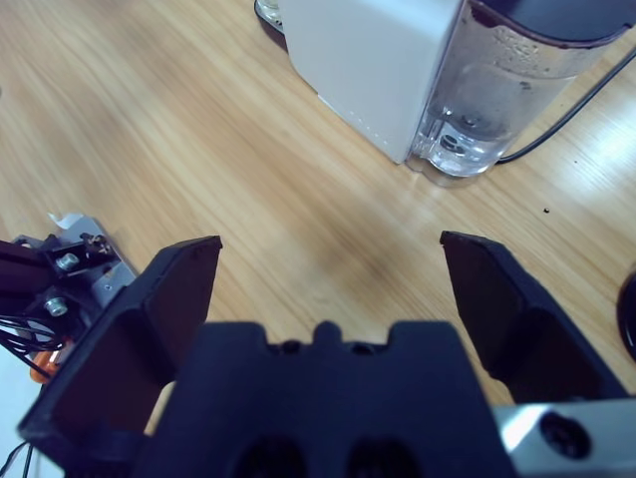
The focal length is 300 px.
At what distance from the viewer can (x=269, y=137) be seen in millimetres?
331

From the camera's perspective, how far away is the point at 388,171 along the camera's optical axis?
30.8 centimetres

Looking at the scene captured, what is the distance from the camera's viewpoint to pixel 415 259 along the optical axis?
0.280 meters

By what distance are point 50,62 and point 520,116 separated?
54.9cm

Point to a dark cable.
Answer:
[567,119]

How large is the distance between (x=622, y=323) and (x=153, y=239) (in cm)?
45.0

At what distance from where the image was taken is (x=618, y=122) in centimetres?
29.9

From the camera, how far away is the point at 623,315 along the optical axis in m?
0.244

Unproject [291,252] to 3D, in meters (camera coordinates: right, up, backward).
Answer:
(-0.026, -0.014, -0.293)

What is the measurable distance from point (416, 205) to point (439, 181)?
0.105ft

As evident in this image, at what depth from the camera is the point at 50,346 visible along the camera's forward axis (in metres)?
0.262

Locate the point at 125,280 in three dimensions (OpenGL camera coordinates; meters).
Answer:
(-0.189, -0.041, -0.293)

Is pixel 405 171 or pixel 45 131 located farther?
pixel 45 131

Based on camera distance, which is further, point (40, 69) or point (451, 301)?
point (40, 69)

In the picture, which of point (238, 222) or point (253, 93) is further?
point (253, 93)

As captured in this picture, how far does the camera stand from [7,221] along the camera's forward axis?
0.333 metres

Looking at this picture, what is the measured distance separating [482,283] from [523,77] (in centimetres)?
13.6

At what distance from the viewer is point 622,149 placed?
29.0 centimetres

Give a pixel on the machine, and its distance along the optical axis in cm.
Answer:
[368, 59], 23.1 cm
